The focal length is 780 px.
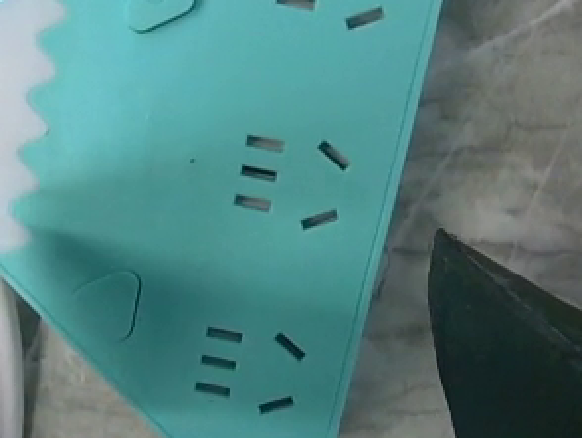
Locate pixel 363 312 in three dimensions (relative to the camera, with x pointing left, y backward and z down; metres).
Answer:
(-0.015, -0.166, 0.019)

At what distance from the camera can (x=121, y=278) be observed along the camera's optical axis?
0.16 m

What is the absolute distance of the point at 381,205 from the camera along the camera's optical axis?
16.2 centimetres

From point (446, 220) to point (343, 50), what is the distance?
0.06 m

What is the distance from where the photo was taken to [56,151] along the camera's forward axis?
0.16 metres

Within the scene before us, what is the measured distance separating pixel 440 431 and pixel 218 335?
0.220 feet

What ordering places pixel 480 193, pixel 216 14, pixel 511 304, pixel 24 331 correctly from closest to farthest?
pixel 511 304
pixel 216 14
pixel 480 193
pixel 24 331

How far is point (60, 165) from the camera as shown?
0.16 m

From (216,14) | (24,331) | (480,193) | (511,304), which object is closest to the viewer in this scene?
(511,304)

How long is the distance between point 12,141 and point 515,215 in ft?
0.38

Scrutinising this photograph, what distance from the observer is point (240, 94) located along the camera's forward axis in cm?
15.6

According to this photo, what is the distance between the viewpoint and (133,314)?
164mm

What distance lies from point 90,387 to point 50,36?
4.07 inches

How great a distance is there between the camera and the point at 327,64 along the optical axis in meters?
0.15

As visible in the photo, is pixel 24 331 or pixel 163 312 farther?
pixel 24 331

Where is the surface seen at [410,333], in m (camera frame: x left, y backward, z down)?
(-0.029, -0.196, 0.028)

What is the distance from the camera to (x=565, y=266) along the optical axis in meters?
0.19

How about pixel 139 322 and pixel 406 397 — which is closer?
pixel 139 322

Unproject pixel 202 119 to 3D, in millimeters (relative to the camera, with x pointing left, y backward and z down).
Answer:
(18, -156, -20)

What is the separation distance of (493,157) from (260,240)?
0.202 feet

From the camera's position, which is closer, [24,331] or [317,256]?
[317,256]

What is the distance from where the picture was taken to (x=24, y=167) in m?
0.16

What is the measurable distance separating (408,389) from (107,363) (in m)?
0.08
